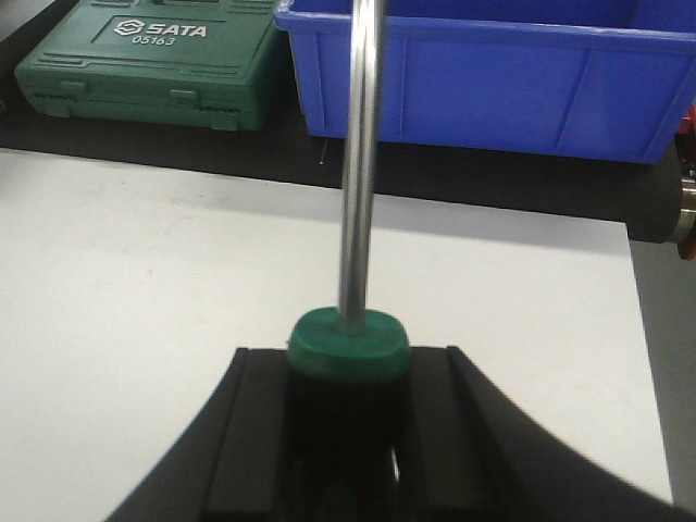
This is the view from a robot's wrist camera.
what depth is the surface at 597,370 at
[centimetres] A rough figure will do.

~54cm

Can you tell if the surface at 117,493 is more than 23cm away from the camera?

yes

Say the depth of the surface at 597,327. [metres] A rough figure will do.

~0.57m

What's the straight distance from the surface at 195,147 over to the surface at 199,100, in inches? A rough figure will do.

~3in

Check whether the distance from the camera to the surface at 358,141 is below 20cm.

yes

